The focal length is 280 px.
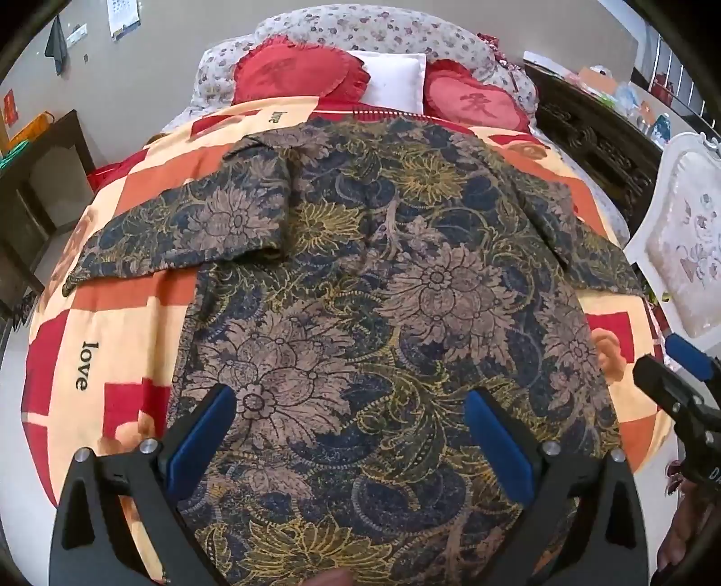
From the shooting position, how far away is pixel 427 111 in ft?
2.368

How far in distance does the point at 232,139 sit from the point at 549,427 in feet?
1.752

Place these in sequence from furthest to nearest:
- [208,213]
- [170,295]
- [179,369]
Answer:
[208,213]
[170,295]
[179,369]

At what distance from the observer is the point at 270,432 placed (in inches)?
7.30

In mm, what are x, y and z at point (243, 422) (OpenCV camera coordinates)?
(-80, 87, 186)

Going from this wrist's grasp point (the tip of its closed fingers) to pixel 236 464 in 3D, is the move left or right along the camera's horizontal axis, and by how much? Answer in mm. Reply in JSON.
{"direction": "left", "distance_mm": 83}

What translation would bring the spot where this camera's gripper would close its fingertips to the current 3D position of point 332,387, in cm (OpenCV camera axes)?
(-1.2, 2.6, 7.5)

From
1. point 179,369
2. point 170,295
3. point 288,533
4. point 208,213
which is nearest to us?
point 288,533

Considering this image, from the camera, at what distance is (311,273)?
0.852ft

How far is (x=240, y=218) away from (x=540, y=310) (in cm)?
33.8

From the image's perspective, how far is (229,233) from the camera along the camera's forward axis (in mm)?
269

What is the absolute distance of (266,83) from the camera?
1.853ft

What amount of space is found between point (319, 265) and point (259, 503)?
0.215 meters

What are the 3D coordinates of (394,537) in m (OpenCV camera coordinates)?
(0.032, 0.159, 0.140)

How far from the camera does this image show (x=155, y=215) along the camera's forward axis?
10.83 inches

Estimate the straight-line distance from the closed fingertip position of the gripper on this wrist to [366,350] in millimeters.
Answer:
92

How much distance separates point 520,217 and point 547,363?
192 millimetres

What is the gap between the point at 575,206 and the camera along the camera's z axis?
39.6 centimetres

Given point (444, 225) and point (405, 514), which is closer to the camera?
point (405, 514)

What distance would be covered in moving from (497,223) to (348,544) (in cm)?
35.6

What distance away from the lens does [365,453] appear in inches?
7.01

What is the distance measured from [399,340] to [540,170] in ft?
1.562

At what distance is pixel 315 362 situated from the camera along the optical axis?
0.215 meters

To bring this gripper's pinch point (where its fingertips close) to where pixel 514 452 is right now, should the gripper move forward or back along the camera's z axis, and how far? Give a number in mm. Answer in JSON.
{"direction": "back", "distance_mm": 65}

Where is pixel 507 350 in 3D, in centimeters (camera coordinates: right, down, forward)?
(14.6, 4.0, 22.1)

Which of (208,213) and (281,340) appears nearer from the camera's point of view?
(281,340)
